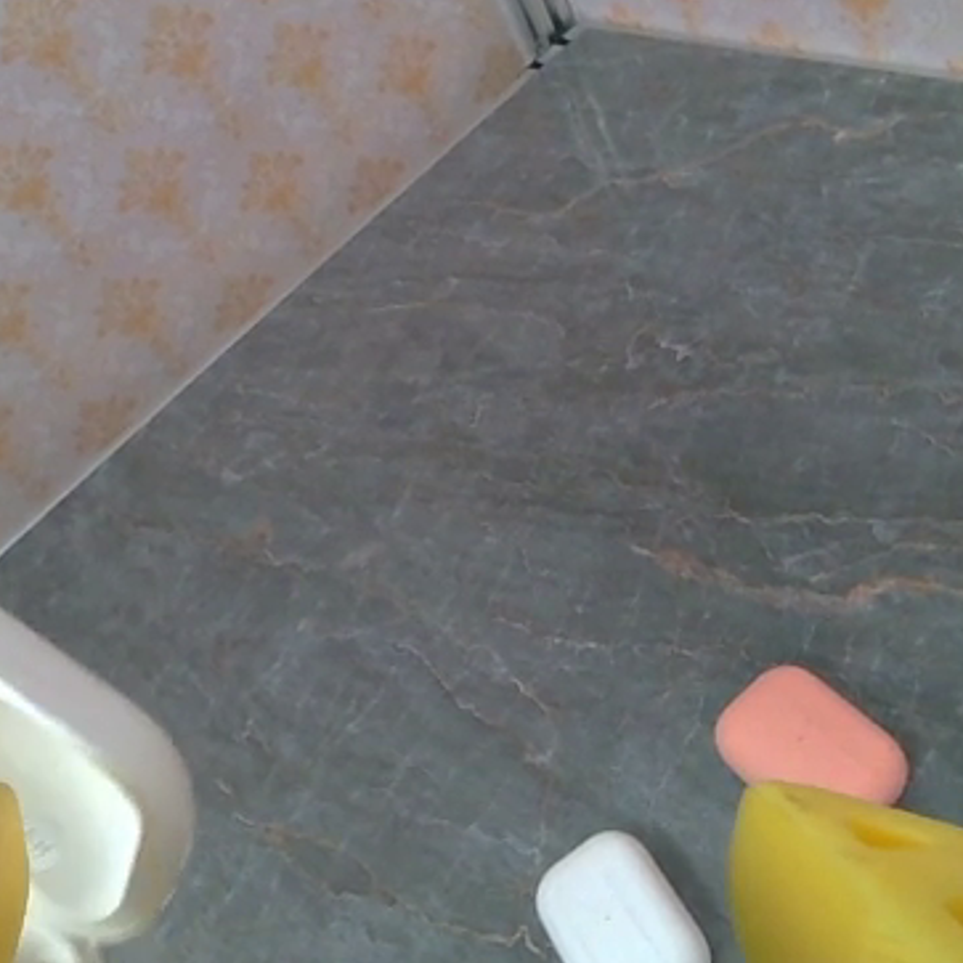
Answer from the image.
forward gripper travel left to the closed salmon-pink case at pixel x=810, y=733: 202 mm
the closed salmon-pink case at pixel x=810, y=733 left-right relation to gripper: right
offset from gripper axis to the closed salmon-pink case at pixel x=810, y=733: right: 147 mm, then down: 170 mm
